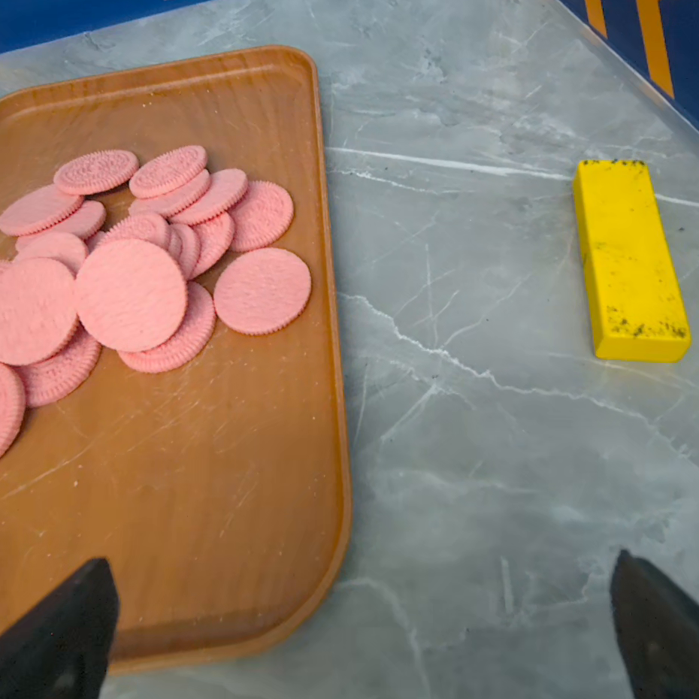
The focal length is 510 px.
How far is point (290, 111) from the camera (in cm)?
30.2
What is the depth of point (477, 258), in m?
0.229
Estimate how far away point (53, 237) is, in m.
0.240
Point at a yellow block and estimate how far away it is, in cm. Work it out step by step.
Position in the image: (633, 288)
Edges: (583, 267), (670, 255)
Apparent size = sqrt((670 - 583)^2 + (267 - 255)^2) = 88 px
Actual size ≈ 3.6 cm
Distance from the camera = focal length * actual size / apparent size = 510 * 3.6 / 88 = 20.9 cm
